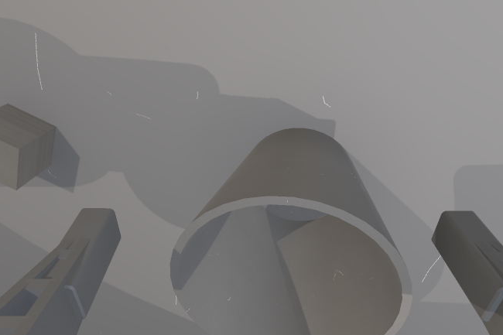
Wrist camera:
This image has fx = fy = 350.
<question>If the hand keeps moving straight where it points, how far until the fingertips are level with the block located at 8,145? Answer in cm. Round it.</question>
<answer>Approx. 7 cm.</answer>
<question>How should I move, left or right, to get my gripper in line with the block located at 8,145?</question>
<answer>Going by the photo, left.</answer>
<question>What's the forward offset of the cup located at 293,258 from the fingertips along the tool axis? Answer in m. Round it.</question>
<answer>0.04 m or so.</answer>
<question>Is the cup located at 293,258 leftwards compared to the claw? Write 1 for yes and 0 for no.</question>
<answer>0</answer>
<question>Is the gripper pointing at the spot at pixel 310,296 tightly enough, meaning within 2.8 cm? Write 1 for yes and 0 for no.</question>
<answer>0</answer>
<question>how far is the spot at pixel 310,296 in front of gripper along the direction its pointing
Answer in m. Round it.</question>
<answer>Still 0.02 m.</answer>
